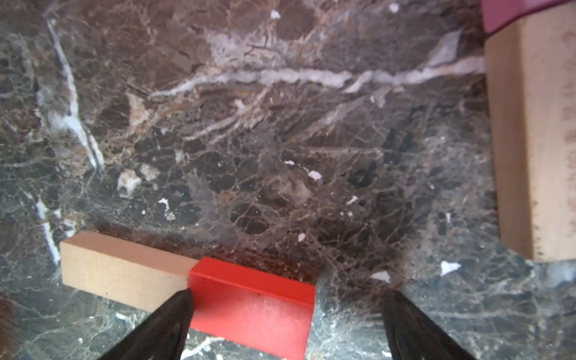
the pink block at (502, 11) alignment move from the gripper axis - 7.0 cm right; 10.6 cm up
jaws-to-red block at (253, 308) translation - 1.5 cm left; 0.0 cm down; 0.4 cm back
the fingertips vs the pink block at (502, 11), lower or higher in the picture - lower
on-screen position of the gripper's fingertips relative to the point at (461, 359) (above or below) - above
